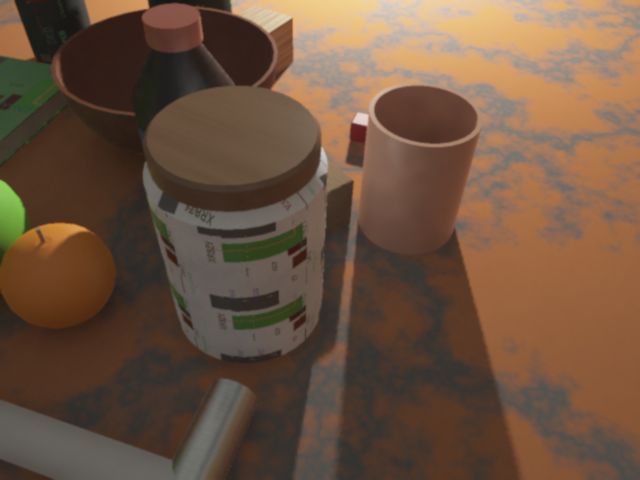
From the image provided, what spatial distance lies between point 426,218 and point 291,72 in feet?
0.855

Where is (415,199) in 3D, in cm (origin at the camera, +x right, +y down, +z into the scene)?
(5.9, -2.5, 35.0)

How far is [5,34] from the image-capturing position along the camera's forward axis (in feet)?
1.937

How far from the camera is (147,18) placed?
294 millimetres

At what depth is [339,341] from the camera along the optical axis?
0.336 meters

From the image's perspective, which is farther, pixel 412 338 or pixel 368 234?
pixel 368 234

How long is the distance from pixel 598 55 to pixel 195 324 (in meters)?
0.520

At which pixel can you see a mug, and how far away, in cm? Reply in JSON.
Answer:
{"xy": [416, 173], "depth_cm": 33.6}

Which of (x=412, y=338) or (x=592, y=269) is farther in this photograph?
(x=592, y=269)

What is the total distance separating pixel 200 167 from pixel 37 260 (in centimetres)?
12.6

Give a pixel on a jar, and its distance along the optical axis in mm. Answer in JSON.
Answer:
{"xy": [240, 218], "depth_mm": 241}

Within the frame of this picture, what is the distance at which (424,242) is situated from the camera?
37.9 cm

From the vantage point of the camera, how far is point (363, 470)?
0.927ft

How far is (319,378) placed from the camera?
12.52 inches

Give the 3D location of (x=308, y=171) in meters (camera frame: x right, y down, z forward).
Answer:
(-0.005, -0.030, 0.247)

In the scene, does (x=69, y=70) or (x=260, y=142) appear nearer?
(x=260, y=142)

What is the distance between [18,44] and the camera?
57.6 cm

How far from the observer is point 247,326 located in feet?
0.957

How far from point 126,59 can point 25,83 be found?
0.301ft
